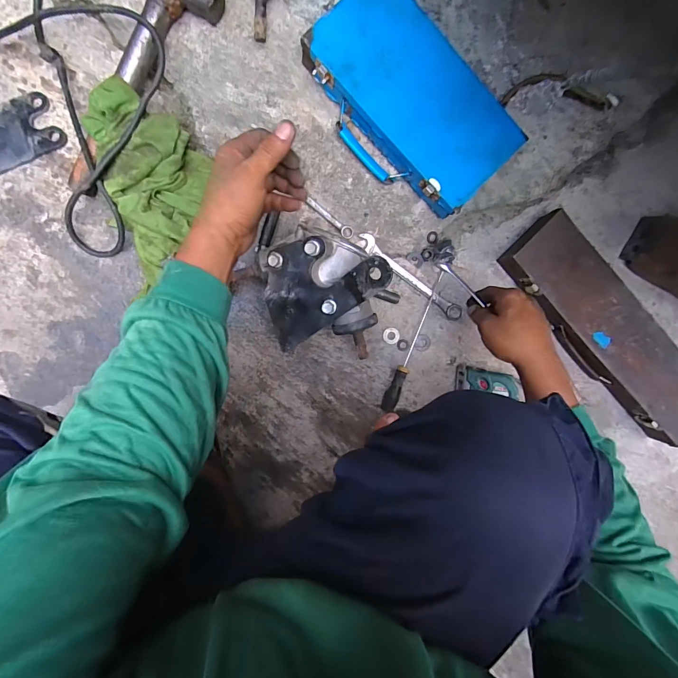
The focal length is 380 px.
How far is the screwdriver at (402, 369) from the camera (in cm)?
59.2
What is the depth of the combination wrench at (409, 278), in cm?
59.0
